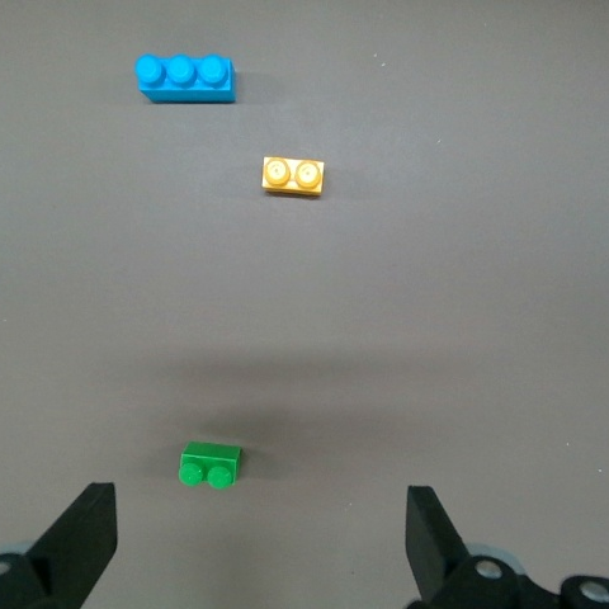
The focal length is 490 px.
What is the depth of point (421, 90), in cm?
52.9
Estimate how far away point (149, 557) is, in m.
0.607
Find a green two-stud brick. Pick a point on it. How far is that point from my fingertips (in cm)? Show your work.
Where the fingertips would meet: pixel (263, 496), depth ≈ 16.4 cm
Green two-stud brick: pixel (211, 464), depth ≈ 54.5 cm
Ahead = object depth − fingertip depth = 54.5 − 16.4 = 38.1 cm
Right of the fingertips ≈ -8.2 cm
Down from the fingertips ≈ 11.0 cm
Straight-line distance = √(ahead² + right² + down²) = √(38.1² + (-8.2)² + 11.0²) = 40.5 cm
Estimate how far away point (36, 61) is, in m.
0.525
